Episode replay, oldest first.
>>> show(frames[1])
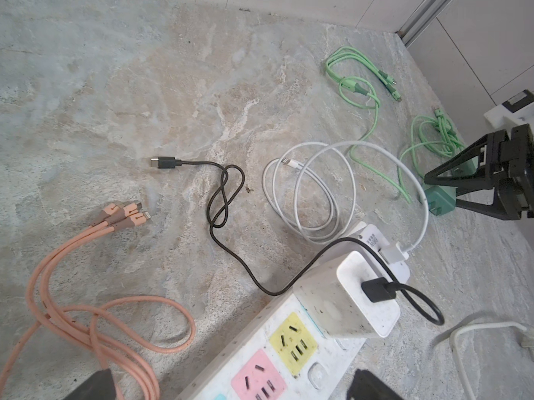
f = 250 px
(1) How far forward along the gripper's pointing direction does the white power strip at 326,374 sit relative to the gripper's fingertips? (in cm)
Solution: 7.7 centimetres.
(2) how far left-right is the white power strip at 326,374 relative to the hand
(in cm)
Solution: 7.9 centimetres to the right.
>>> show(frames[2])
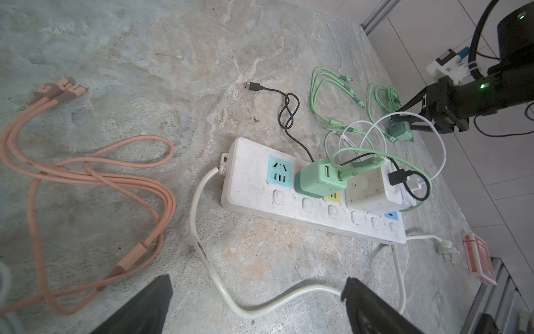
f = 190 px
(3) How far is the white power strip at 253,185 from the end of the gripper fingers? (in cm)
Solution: 12.4 centimetres.
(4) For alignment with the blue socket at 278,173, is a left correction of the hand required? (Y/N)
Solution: N.
